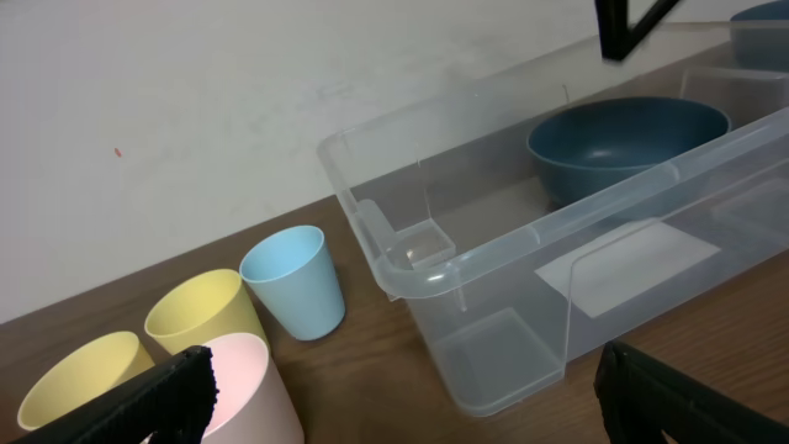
Operator: If the true camera distance of the pink cup seen at (253, 418) were mistakenly recorded as the distance of the yellow cup seen at (199, 306), would the recorded value for the yellow cup seen at (199, 306) be too high or too low?
Robot: too low
Operator: After exchanging the positions of the pink cup seen at (253, 418) and the yellow cup seen at (199, 306), would the camera see the yellow cup seen at (199, 306) as the nearer of the two?
Robot: yes
Operator: With respect to the yellow cup seen at (199, 306), does a rightward slide of the gripper in the camera image move it toward it or away from it?
Robot: away from it
Operator: If you spun the picture half a turn, which of the yellow cup seen at (199, 306) or the pink cup seen at (253, 418) would sit higher in the frame?
Robot: the pink cup
